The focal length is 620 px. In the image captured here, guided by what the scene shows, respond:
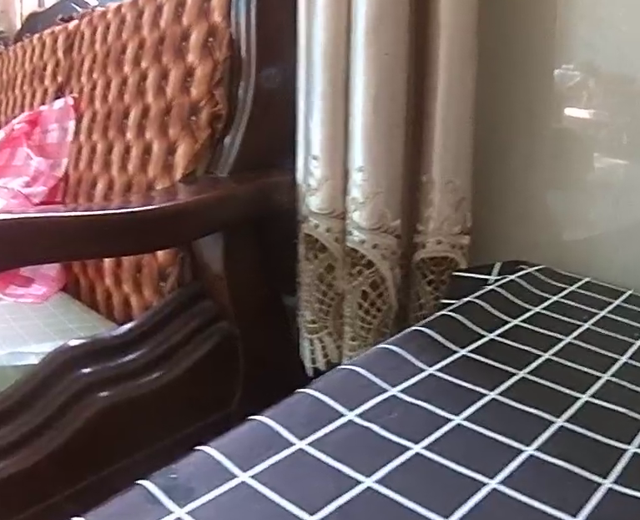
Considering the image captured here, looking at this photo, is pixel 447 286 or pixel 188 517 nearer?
pixel 188 517

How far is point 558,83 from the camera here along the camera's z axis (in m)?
0.581

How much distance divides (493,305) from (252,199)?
29.1cm

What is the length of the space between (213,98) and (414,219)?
0.281 metres

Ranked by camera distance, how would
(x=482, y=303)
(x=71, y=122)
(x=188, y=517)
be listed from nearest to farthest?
(x=188, y=517), (x=482, y=303), (x=71, y=122)

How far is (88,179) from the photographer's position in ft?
2.910

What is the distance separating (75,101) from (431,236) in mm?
663

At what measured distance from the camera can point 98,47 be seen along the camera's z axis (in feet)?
3.015

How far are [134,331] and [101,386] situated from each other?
77 millimetres

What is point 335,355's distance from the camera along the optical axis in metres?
0.639

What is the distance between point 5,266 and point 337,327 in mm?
331

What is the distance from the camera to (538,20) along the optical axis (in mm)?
582

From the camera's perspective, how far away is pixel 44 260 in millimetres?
493

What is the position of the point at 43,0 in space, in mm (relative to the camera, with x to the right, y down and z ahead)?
(-711, -709, 1424)

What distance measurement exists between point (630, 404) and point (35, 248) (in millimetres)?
460

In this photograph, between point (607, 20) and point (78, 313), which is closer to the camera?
point (607, 20)

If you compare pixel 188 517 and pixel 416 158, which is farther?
pixel 416 158

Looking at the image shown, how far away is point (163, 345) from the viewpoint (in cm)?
67.0

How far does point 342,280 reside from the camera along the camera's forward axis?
617 millimetres

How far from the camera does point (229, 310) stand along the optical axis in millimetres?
705

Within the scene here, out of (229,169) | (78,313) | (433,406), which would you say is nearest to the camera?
(433,406)

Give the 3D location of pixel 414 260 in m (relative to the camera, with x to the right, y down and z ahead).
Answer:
(0.094, 0.000, 0.622)

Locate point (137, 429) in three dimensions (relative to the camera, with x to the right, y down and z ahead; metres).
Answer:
(-0.194, 0.173, 0.620)
